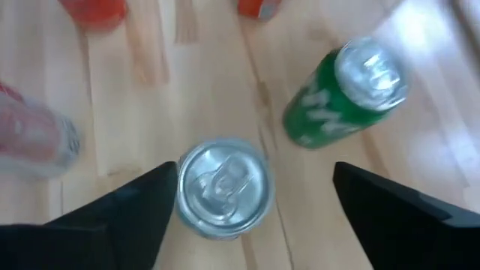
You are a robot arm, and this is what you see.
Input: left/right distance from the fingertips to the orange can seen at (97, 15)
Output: It's 16.5 cm left.
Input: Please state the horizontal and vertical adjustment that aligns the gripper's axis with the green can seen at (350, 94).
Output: Correction is 6.5 cm right and 2.3 cm up.
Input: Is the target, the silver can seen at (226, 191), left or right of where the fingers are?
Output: My answer: left.
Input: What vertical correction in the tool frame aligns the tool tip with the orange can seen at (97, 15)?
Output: Approximately 8.3 cm up.
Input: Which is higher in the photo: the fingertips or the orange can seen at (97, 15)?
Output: In the photo, the orange can seen at (97, 15) appears higher than the fingertips.
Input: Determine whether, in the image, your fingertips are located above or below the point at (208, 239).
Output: The fingertips appear above the point at (208, 239) in the image.
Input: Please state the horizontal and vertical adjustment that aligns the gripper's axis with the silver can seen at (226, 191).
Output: Shift 1.8 cm left and 2.5 cm down.
